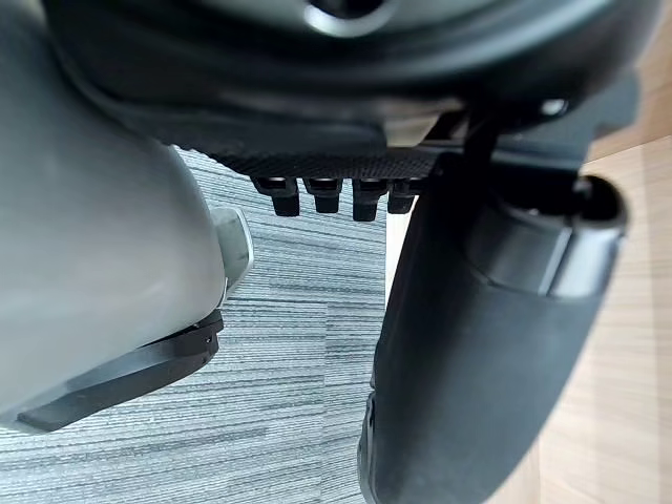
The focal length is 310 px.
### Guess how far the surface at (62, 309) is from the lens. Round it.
Around 7 cm.

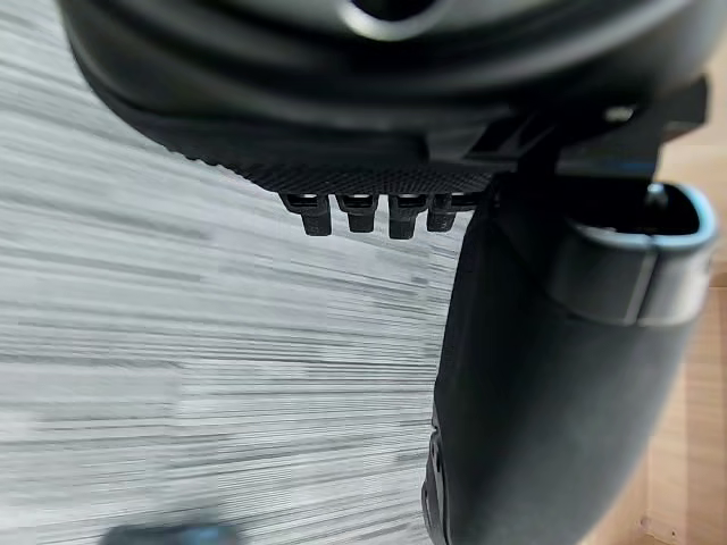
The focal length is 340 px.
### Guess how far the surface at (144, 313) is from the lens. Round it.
Around 49 cm.

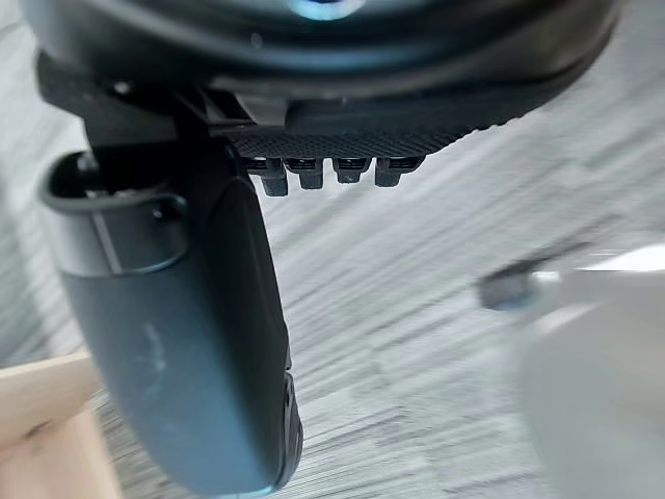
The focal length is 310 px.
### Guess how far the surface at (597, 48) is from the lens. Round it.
Around 6 cm.

